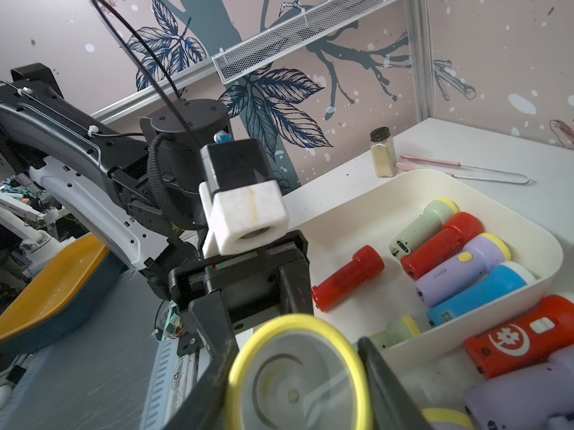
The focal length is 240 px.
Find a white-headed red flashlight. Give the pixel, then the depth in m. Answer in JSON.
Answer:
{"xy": [536, 330], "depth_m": 0.230}

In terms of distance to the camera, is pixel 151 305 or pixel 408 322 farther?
pixel 151 305

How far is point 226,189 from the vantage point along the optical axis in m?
0.108

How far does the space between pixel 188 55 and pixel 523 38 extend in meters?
0.713

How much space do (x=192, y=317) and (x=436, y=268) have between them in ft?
1.016

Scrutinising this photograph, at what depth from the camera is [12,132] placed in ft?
0.956

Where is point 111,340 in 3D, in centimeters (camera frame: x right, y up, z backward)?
(-38.0, -25.4, -54.4)

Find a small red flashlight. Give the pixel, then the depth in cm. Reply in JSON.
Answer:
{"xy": [348, 277], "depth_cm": 37.7}

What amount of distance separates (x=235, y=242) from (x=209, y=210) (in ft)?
0.064

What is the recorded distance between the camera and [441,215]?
0.377m

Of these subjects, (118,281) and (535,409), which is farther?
(118,281)

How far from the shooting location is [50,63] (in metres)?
0.542

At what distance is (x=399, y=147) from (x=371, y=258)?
41.8 cm

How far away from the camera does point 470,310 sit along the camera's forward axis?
269mm

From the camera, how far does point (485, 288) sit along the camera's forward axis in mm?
276

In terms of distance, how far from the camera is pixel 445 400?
24.9cm

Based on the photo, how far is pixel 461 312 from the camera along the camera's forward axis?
27.1 cm

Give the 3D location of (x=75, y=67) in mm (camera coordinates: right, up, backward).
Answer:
(-469, 305, -553)

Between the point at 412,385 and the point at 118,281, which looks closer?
the point at 412,385
